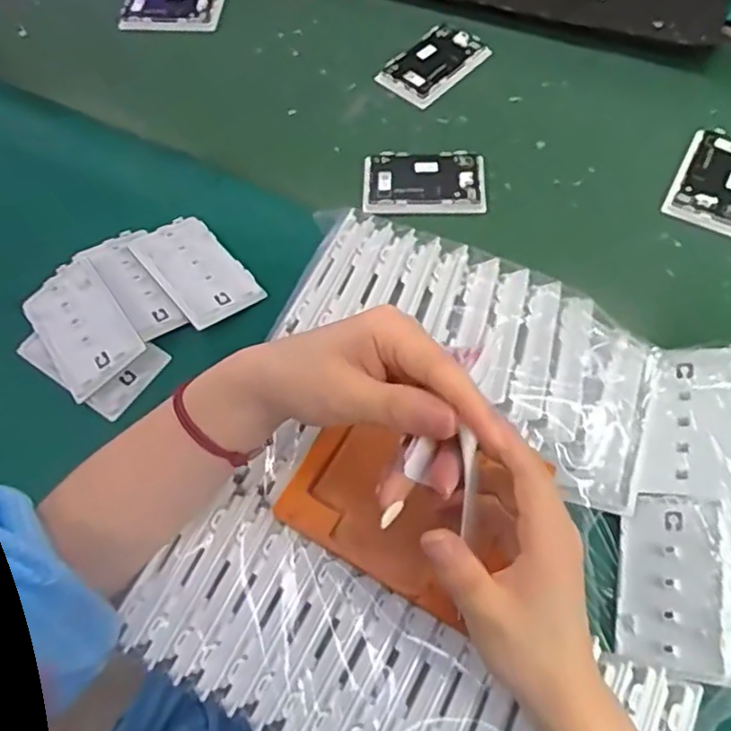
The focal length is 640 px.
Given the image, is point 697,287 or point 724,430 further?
point 697,287

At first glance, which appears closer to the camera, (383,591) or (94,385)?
(383,591)

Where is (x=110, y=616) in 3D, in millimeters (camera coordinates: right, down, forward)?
(-131, 128, 326)

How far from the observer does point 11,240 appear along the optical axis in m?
0.615

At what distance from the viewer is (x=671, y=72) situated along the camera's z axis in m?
0.596

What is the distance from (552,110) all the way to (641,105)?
0.079 meters

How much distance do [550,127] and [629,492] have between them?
347 mm

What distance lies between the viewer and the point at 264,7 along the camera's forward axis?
65.4cm

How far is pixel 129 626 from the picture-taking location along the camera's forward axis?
34.4 cm

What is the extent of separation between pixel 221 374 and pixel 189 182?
29.1cm

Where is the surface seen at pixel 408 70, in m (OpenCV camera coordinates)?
(0.040, -0.280, 0.605)

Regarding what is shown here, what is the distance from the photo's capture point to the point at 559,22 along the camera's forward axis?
63.0cm

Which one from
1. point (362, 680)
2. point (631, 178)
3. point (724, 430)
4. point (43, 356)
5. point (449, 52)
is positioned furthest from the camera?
point (449, 52)

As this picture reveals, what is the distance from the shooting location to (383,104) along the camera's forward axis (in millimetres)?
604

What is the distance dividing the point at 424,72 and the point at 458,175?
5.44 inches

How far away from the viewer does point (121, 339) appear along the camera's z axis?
1.479ft

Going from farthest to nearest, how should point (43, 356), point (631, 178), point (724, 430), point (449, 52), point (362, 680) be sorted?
point (449, 52), point (631, 178), point (43, 356), point (724, 430), point (362, 680)

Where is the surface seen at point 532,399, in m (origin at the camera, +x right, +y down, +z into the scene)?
(0.108, 0.022, 0.411)

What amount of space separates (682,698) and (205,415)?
0.287 meters

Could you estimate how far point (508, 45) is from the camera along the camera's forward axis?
62.7 cm

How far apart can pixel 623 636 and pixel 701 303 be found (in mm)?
265

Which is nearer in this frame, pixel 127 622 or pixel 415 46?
pixel 127 622

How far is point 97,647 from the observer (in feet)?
1.055
